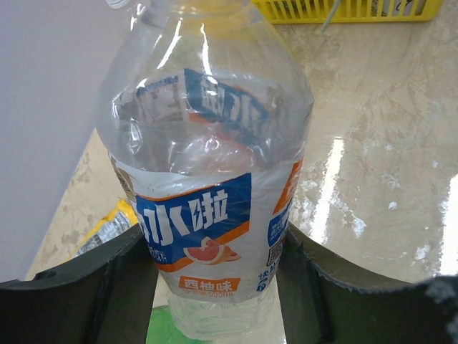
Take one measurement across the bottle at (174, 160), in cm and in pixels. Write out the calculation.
Actual span: about 6.0 cm
Edges: (107, 148), (296, 183)
Span in the image = sqrt((296 - 107)^2 + (183 - 148)^2) = 192 px
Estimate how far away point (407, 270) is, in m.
0.309
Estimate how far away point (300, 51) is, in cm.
47.0
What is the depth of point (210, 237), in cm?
9.0
